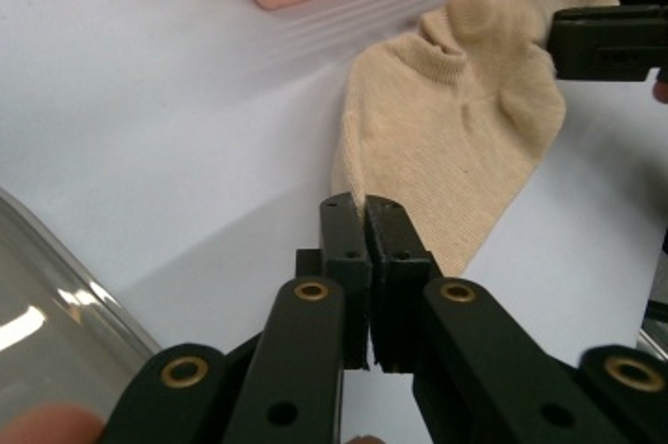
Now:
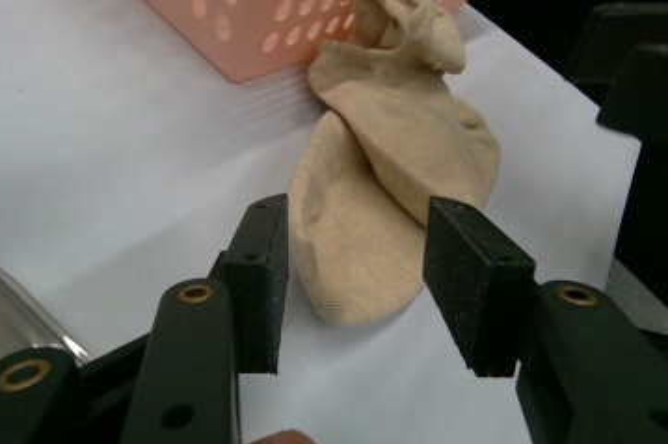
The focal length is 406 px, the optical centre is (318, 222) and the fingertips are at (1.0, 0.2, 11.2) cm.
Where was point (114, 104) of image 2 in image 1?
[134, 26]
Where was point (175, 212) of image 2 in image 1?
[204, 147]
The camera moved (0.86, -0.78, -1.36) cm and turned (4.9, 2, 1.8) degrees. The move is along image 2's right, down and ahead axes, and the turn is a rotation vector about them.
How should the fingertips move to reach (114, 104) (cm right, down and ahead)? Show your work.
Same point in image 1: (134, 26)
Lens distortion: small
With the camera's turn undone = (134, 26) rotated by (-4.9, -2, -1.8) degrees = (118, 70)
Parallax in y = 70 - 104 = -34 px
Pixels from centre = 70 - 222 = -152 px
Depth = (focal length · move down - pixels from centre · move ahead) / parallax = (406 · (-0.78) - (-152) · (-1.36)) / (-34) = (-316.68 - 206.72) / (-34) = -523.4 / (-34) = 15.4 cm
Right of the camera = (x - centre x) · depth / focal length = (114 - 318) · 15.4 / 406 = -7.7 cm
Down from the camera = (y - centre y) · depth / focal length = (104 - 222) · 15.4 / 406 = -4.5 cm
From the fingertips = (right, down, depth) - fingertips = (-7.7, -4.5, 15.4) - (1.0, 0.2, 11.2) = (-8.7, -4.7, 4.2) cm
Between the fingers? no
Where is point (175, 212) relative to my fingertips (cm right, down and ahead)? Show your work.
Same point in image 1: (204, 147)
Lens distortion: small
With the camera's turn undone = (204, 147) rotated by (-4.9, -2, -1.8) degrees = (188, 186)
Parallax in y = 186 - 212 = -26 px
Pixels from centre = 186 - 222 = -36 px
Depth = (focal length · move down - pixels from centre · move ahead) / parallax = (406 · (-0.78) - (-36) · (-1.36)) / (-26) = (-316.68 - 48.96) / (-26) = -365.64 / (-26) = 14.1 cm
Right of the camera = (x - centre x) · depth / focal length = (175 - 318) · 14.1 / 406 = -5.0 cm
Down from the camera = (y - centre y) · depth / focal length = (212 - 222) · 14.1 / 406 = -0.3 cm
From the fingertips = (right, down, depth) - fingertips = (-5.0, -0.3, 14.1) - (1.0, 0.2, 11.2) = (-6.0, -0.5, 2.9) cm
Between the fingers? no
